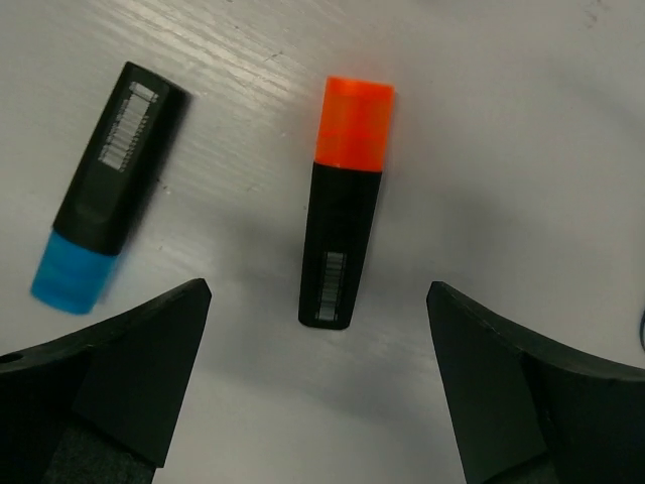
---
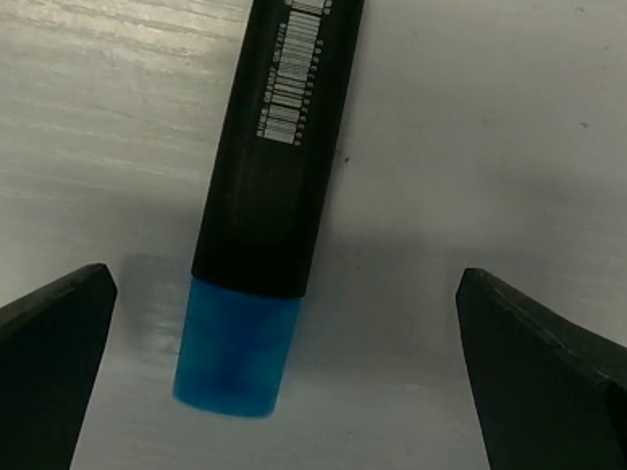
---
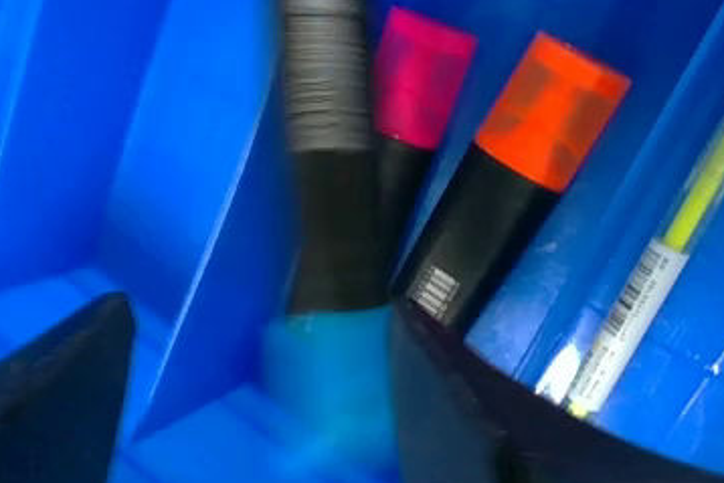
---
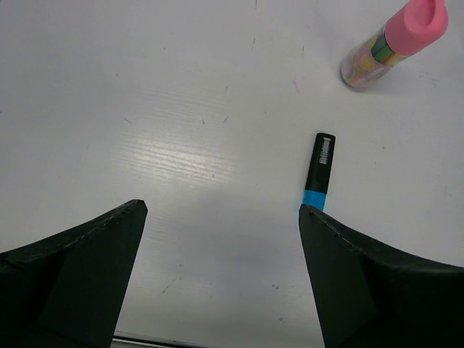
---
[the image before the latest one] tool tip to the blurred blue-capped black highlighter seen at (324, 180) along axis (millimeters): 56
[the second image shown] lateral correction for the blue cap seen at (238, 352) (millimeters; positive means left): +10
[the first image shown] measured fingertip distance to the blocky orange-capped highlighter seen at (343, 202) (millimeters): 36
